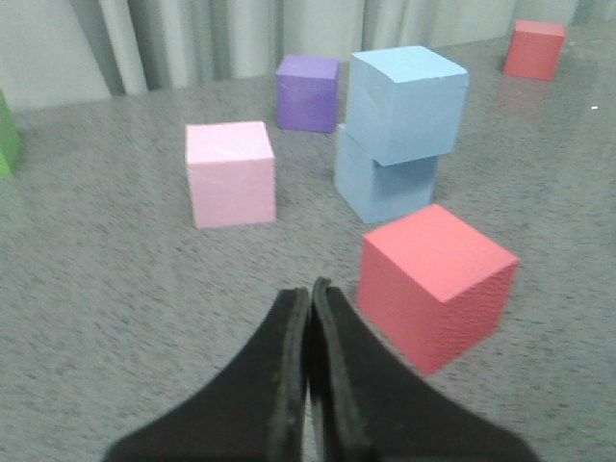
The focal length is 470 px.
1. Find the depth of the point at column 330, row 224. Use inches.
14.8
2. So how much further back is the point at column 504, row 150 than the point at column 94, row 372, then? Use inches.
8.6
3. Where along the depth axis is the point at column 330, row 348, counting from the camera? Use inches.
3.4
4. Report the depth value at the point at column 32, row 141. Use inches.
18.8
